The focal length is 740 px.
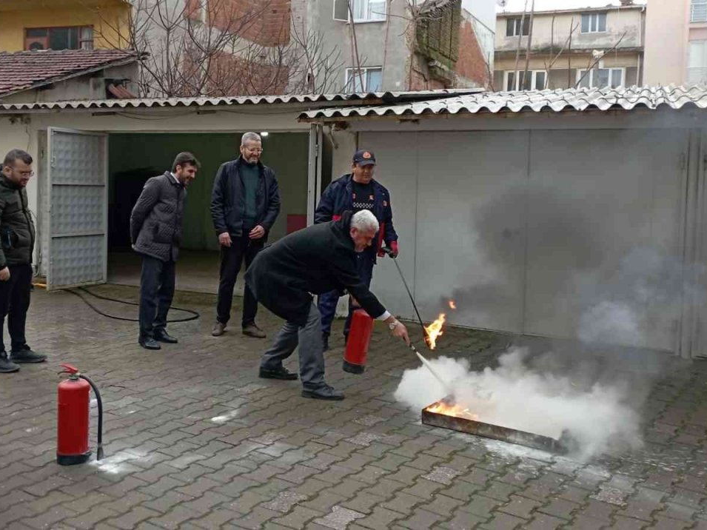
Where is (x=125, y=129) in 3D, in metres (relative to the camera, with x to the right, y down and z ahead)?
(-3.45, -2.05, 11.07)

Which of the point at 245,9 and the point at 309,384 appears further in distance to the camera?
the point at 245,9

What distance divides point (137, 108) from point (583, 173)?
613 centimetres

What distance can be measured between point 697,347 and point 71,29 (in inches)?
766

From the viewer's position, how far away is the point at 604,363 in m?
7.38

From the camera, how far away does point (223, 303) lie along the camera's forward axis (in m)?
7.87

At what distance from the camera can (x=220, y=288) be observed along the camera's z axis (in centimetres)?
781

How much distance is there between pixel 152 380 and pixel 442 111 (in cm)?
411

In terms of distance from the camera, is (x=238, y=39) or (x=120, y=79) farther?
(x=238, y=39)

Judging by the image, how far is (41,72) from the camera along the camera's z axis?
13.3m

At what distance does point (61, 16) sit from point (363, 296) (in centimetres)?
1946

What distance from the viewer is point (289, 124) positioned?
9919mm

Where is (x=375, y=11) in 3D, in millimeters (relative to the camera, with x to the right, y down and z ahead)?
(701, -8053, 23432)

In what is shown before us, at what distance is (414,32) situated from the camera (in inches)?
887

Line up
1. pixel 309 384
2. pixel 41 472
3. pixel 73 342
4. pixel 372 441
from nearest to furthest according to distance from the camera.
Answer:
pixel 41 472 → pixel 372 441 → pixel 309 384 → pixel 73 342

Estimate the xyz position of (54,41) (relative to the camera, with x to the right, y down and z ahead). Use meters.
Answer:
(-8.75, -6.55, 21.33)

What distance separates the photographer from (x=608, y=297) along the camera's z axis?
7857mm

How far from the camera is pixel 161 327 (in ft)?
25.1

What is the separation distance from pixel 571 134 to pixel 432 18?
15.4 m

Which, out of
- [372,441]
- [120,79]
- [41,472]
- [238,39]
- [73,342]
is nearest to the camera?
[41,472]

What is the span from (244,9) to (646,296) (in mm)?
18032

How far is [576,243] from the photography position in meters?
7.99

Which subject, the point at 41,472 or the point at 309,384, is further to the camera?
the point at 309,384
